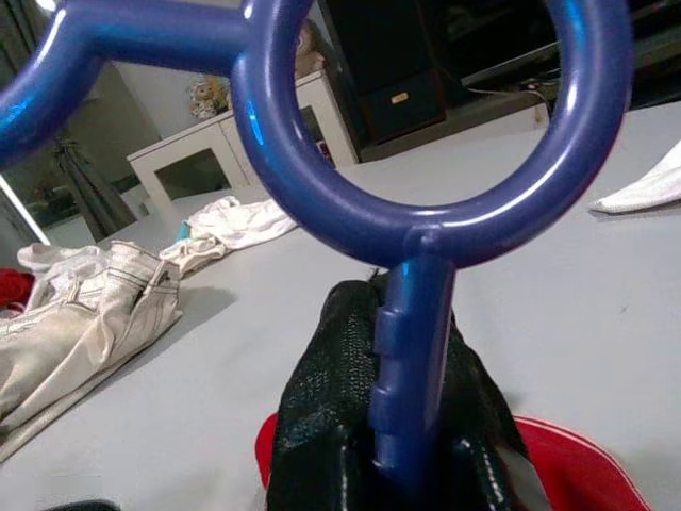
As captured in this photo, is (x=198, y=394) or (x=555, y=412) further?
(x=198, y=394)

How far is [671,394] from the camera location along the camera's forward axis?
0.20 metres

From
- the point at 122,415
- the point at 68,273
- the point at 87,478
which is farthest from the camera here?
the point at 68,273

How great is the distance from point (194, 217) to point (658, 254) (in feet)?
2.08

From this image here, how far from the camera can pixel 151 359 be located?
437 mm

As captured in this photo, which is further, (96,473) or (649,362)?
(96,473)

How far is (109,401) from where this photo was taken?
0.39 meters

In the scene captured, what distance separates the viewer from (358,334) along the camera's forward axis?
6.8cm

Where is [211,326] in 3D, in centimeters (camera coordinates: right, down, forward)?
(-13.4, 8.1, 45.4)

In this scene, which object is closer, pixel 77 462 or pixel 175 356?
pixel 77 462

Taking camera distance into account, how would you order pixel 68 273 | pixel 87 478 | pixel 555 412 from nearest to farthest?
pixel 555 412
pixel 87 478
pixel 68 273

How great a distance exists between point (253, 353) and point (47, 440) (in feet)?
0.65

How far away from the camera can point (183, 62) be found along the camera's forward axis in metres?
0.06

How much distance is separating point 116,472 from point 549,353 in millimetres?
299

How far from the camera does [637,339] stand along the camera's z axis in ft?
0.75

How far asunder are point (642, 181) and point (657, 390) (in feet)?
0.72

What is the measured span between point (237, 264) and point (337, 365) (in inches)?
22.03

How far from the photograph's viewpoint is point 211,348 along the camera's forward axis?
408 mm

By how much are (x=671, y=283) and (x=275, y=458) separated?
28.2cm

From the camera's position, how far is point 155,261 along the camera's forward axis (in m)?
0.44

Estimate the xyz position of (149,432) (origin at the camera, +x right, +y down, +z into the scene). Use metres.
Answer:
(-0.144, 0.140, 0.327)

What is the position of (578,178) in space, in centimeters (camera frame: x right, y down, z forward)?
(3.2, -0.9, 5.6)

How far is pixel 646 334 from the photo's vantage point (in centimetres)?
22.9
